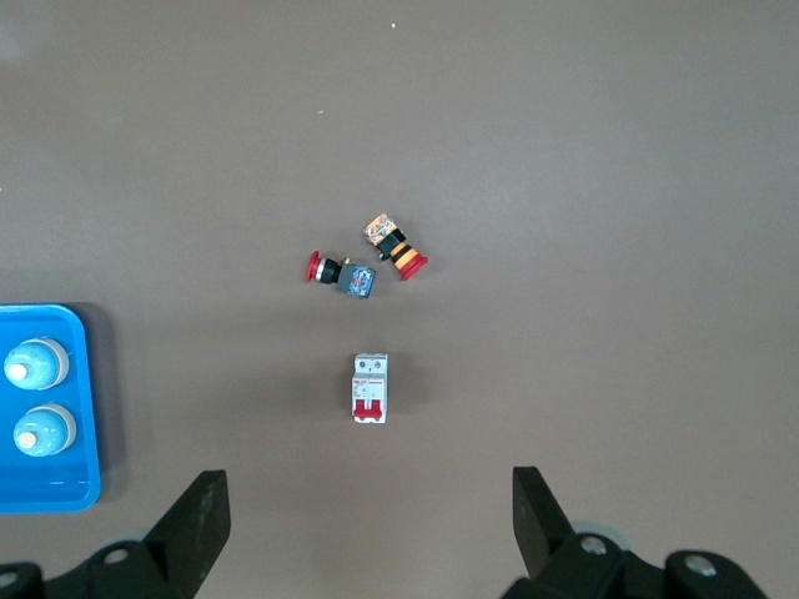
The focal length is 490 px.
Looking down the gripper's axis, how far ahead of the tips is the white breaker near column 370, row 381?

The forward distance from the fingertips along the gripper's axis to the white breaker near column 370, row 381 is 36.7 centimetres.

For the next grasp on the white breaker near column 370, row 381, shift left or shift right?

The side of the gripper that the white breaker near column 370, row 381 is on is the left.

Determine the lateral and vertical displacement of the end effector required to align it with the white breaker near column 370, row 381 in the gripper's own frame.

To line the gripper up with the white breaker near column 370, row 381 in its own frame, it should move 2.1 centimetres to the left and 7.2 centimetres down.

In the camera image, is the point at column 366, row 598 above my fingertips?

No.

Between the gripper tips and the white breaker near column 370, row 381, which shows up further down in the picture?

In the picture, the gripper tips appear further down.

